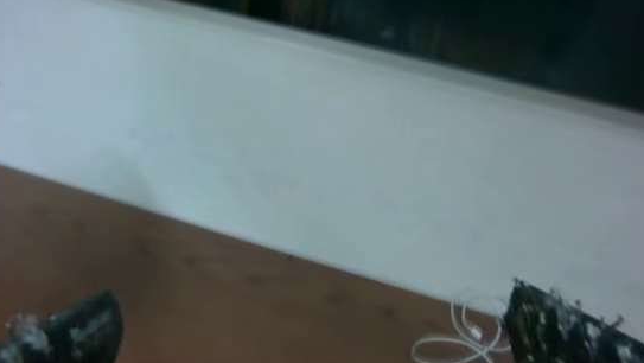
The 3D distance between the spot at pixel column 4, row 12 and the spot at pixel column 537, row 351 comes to 87.8 cm.
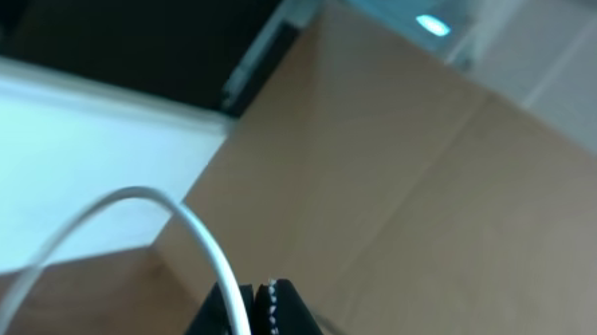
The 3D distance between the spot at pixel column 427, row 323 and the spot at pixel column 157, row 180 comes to 62.8 cm.
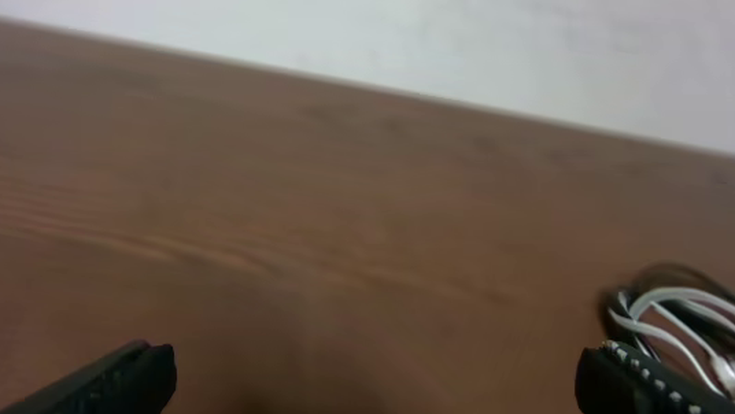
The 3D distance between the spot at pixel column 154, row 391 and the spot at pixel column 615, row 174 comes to 55.9 cm.
